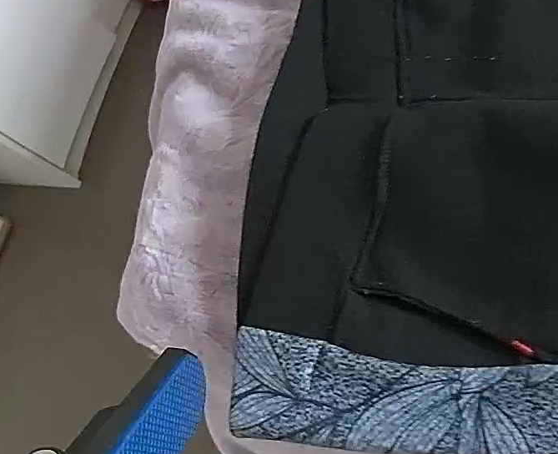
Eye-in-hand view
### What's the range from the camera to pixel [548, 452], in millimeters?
181 mm

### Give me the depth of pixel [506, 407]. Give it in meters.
0.196 m

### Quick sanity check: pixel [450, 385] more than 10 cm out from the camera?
Yes

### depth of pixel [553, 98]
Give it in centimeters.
23.2 cm

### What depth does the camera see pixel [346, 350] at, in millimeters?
227 mm

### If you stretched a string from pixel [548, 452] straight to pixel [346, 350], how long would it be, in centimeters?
10.0 cm

